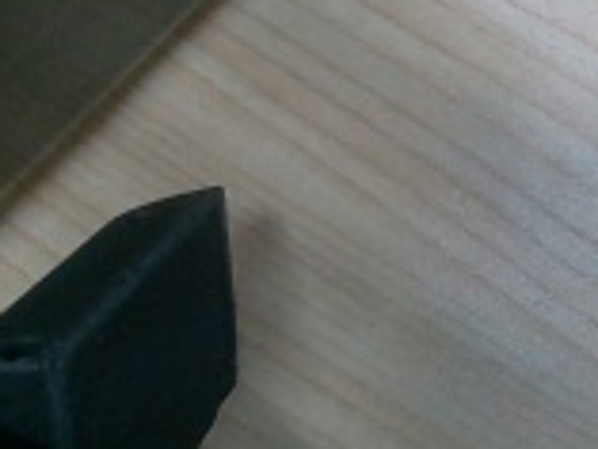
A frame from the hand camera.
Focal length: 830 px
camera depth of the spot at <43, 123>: 119 millimetres
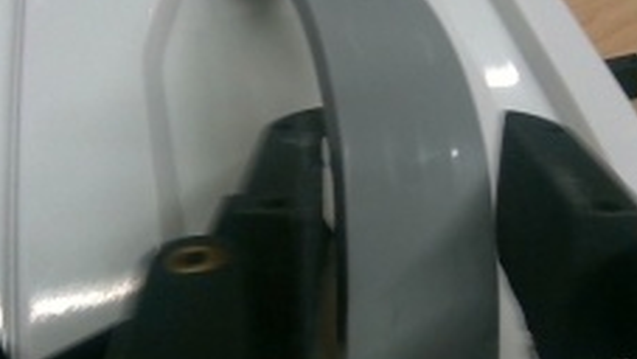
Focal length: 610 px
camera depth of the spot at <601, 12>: 374 millimetres
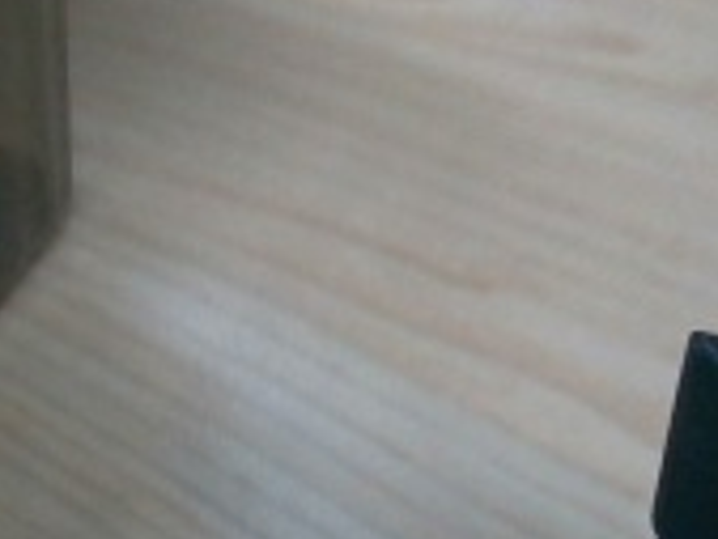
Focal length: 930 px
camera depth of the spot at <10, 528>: 139 millimetres
